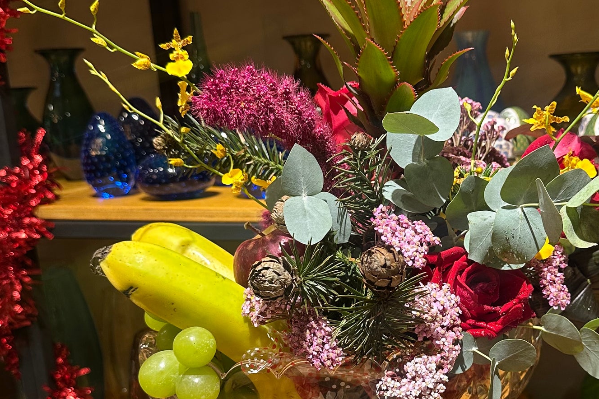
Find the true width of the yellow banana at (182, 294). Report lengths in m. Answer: Approximately 0.041 m.
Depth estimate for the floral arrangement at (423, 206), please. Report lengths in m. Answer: Approximately 0.717 m.
